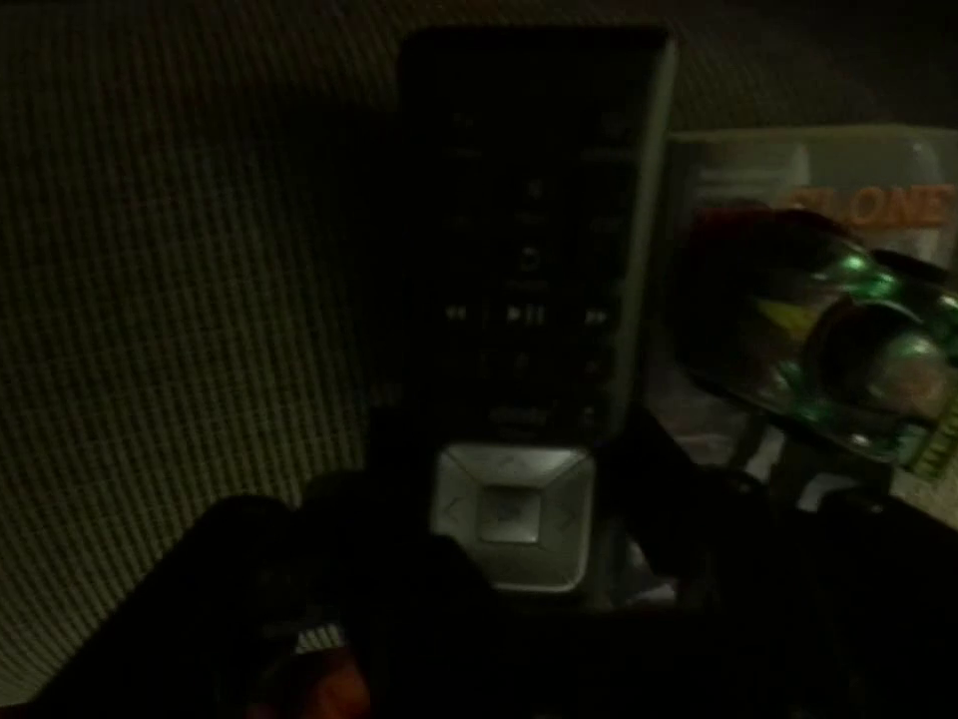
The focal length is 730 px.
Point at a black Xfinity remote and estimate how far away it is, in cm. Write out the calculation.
Position in the image: (536, 103)
Endpoints: (415, 309), (639, 310)
Span in the image = sqrt((639 - 415)**2 + (310 - 309)**2) = 224 px
Real span ~ 4.0 cm
Depth = focal length * real span / span in the image = 730 * 4.0 / 224 = 13.0 cm
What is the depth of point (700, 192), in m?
0.242
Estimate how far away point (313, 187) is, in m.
0.242
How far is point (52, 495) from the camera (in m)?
0.253
